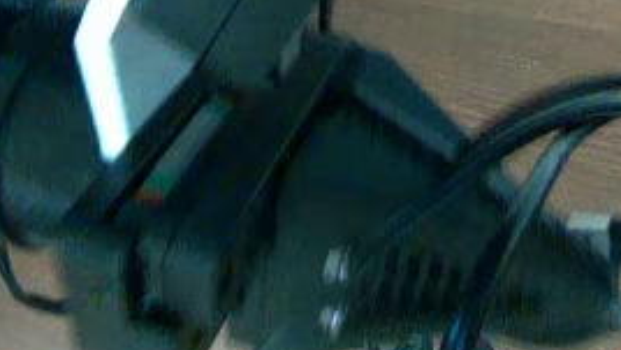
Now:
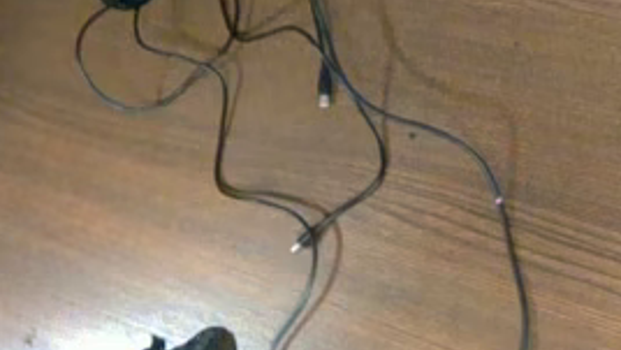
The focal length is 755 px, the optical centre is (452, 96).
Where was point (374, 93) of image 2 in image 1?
hidden
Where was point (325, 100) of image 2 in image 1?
hidden
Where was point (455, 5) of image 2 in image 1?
[620, 182]
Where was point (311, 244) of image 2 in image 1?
out of view
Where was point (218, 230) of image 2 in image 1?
out of view
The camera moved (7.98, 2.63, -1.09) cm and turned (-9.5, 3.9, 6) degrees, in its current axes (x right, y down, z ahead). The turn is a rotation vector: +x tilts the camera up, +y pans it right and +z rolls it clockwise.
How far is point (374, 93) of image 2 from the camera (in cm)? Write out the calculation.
In image 1: hidden, so can't triangulate
Estimated depth: about 55.3 cm
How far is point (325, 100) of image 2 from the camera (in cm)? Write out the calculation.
In image 1: hidden, so can't triangulate
Estimated depth: about 56.7 cm
